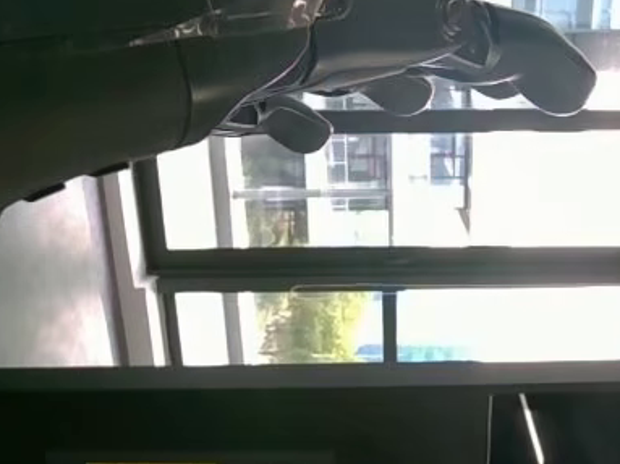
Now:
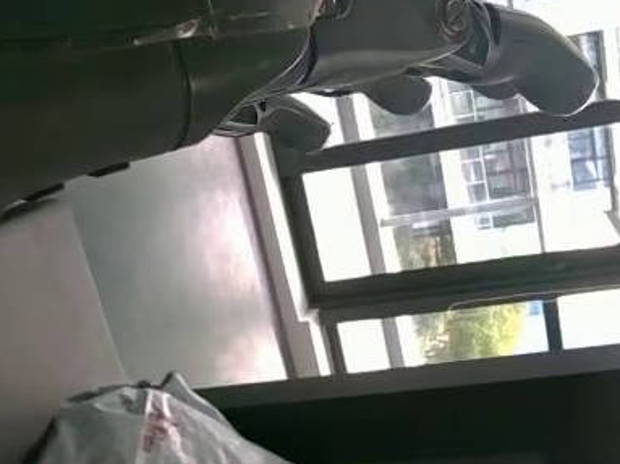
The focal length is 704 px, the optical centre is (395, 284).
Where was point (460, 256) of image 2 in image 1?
[312, 234]
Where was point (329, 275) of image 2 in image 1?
[172, 243]
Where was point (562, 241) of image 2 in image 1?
[411, 235]
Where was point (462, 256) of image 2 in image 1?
[313, 235]
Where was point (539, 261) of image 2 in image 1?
[386, 253]
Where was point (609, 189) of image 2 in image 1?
[463, 188]
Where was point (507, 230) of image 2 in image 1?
[361, 214]
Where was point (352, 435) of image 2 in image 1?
[164, 423]
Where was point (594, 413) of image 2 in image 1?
[384, 420]
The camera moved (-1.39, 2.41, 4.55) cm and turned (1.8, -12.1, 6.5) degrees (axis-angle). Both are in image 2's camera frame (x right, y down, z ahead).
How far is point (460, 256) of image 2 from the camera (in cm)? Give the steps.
In image 1: (312, 234)
Lens distortion: small
Corrected for the turn = (312, 234) rotated by (-1.8, 12.1, -6.5) degrees = (457, 258)
Disparity in x = 457 - 460 = -3 px, too small to triangulate
Estimated depth ≈ 269.6 cm
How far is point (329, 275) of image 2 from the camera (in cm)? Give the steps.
In image 1: (172, 243)
Lens distortion: small
Corrected for the turn = (172, 243) rotated by (-1.8, 12.1, -6.5) degrees = (326, 283)
Disparity in y = 283 - 275 = 8 px, too small to triangulate
Estimated depth ≈ 285.4 cm
